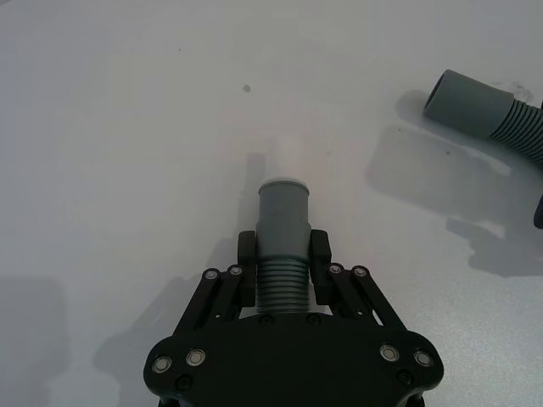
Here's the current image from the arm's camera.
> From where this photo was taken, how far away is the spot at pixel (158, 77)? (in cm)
25.8 centimeters
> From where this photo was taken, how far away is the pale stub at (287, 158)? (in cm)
21.9 centimeters
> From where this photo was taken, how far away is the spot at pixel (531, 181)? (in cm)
21.7 centimeters
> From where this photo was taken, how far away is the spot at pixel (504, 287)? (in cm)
18.9 centimeters
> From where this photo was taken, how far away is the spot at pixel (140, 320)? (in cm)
18.4 centimeters
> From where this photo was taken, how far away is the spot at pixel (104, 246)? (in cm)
20.2 centimeters
